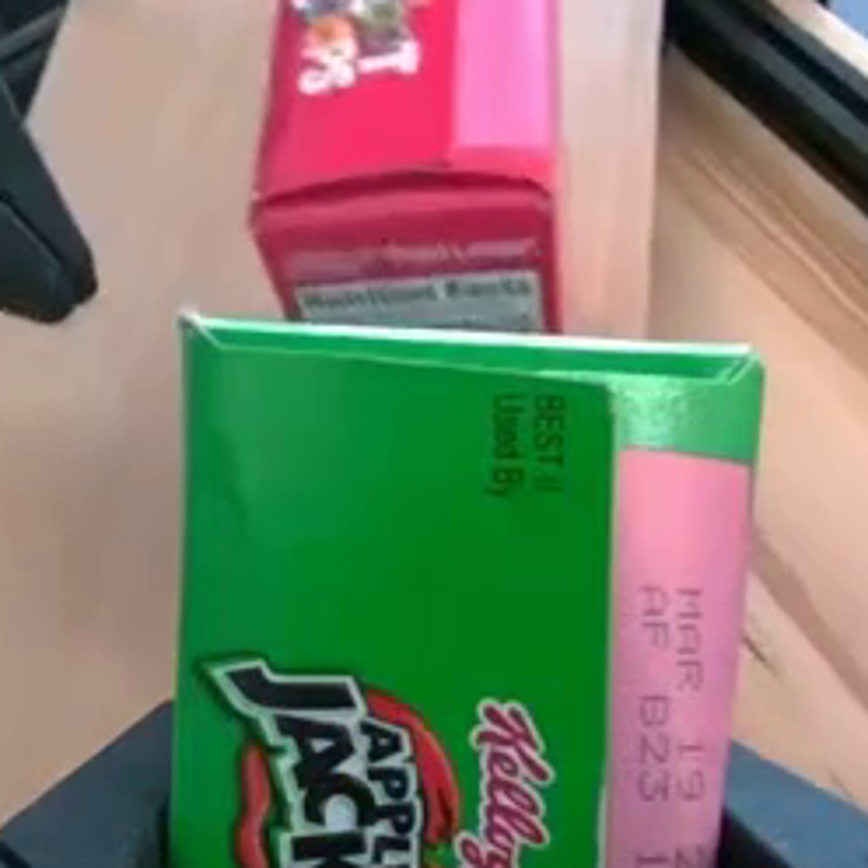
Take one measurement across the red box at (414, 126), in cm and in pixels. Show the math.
True span ≈ 4.1 cm
Edge pixels: (267, 126), (554, 126)
Span in pixels = 554 - 267 = 287 px
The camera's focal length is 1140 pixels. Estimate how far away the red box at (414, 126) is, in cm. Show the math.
Distance from the camera = focal length × true span / span in pixels = 1140 × 4.1 / 287 = 16.3 cm
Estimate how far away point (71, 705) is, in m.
0.268
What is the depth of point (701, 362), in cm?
8.1
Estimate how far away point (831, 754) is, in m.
0.268
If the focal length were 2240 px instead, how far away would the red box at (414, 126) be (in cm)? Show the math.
Distance from the camera = focal length × true span / span in pixels = 2240 × 4.1 / 287 = 32.0 cm
